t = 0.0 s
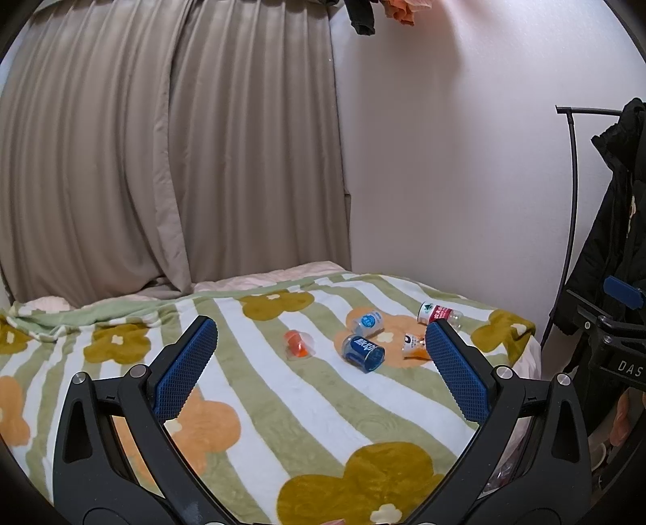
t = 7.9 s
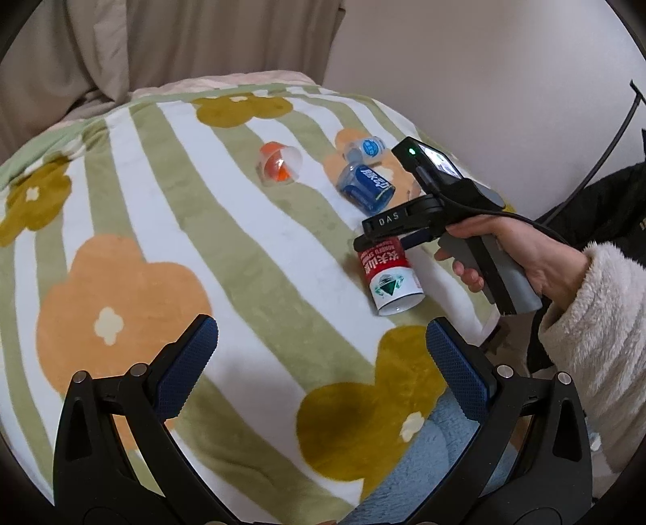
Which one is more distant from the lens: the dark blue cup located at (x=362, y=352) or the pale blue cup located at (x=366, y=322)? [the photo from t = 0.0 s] The pale blue cup
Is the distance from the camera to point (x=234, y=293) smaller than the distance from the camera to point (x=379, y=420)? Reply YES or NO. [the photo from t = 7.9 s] NO
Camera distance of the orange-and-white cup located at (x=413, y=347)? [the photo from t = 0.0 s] 56.2 cm
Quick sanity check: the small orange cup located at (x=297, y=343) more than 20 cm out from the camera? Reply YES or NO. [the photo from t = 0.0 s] YES
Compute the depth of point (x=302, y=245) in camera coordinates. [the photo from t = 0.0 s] 139.1 cm
